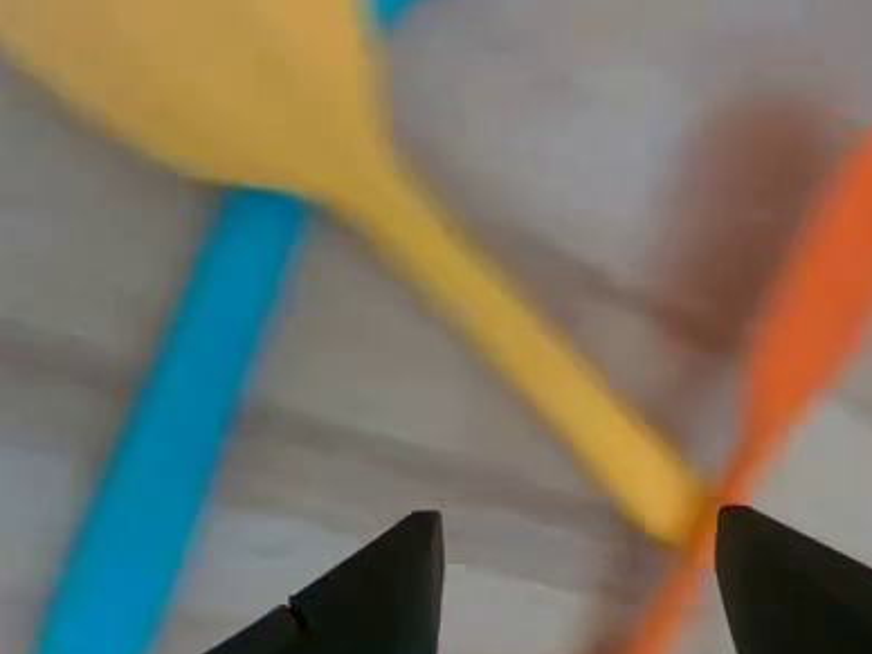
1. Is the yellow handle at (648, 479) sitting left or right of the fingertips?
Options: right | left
right
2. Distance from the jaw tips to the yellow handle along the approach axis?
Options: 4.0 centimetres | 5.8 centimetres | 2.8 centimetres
5.8 centimetres
